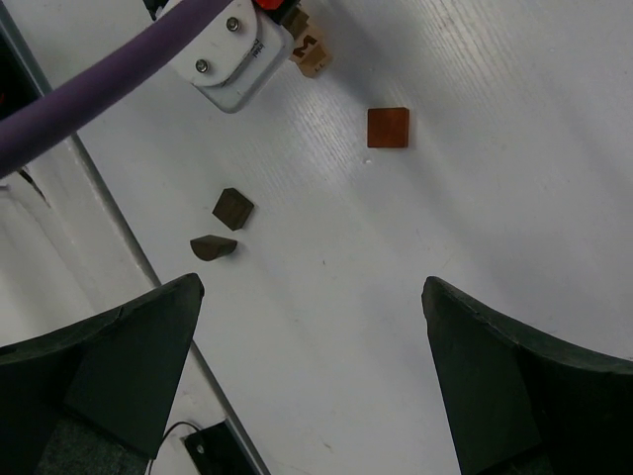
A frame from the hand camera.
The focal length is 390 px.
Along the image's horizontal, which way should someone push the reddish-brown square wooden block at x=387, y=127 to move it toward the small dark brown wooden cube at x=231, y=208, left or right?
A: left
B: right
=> A: left
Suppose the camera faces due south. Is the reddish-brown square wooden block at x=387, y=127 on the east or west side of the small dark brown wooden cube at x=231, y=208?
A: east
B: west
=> B: west
